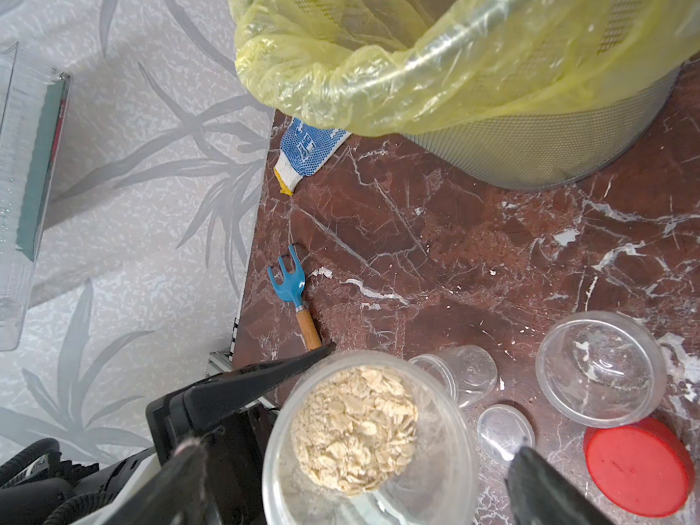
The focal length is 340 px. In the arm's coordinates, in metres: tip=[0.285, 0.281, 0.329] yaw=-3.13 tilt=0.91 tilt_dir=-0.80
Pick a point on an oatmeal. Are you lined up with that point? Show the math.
Oatmeal: at (355, 428)
Where the gripper would land, going straight down: (540, 377)
Error right in the picture ≈ -0.040 m
Error up in the picture ≈ -0.010 m
Picture right, in the arm's axes = (cos(yaw), sin(yaw)) = (cos(-3.13), sin(-3.13)) = (-1.000, -0.012)
Picture up, in the arm's axes = (-sin(yaw), cos(yaw)) = (0.012, -1.000)
Move = error right × picture right + error up × picture up = -0.040 × (-1.000, -0.012) + (-0.010) × (0.012, -1.000) = (0.040, 0.010) m
Goal = tip + move = (0.285, 0.281) + (0.040, 0.010) = (0.325, 0.291) m
Distance to move = √(0.040² + 0.010²) = 0.041 m
Lined up (within 0.02 m)? 0.041 ≥ 0.02, so no
